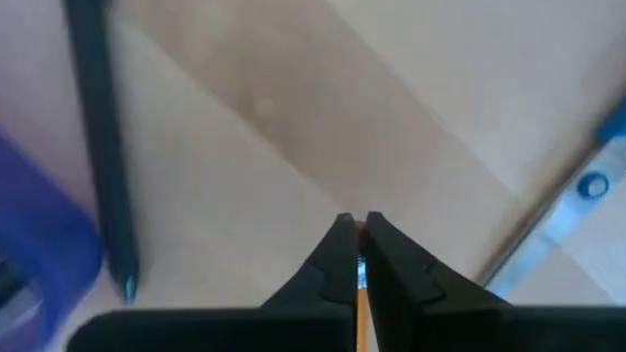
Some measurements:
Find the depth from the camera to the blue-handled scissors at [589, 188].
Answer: The camera sees the blue-handled scissors at [589, 188] at a depth of 14.1cm.
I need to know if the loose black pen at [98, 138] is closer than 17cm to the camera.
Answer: yes
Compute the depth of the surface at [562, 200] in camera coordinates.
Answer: Measured from the camera, the surface at [562, 200] is 14.2cm away.
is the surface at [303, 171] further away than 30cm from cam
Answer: no
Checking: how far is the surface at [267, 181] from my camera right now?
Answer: In camera coordinates, the surface at [267, 181] has a depth of 12.8cm.
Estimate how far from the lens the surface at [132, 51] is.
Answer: Seen from the camera, the surface at [132, 51] lies at a depth of 11.4cm.
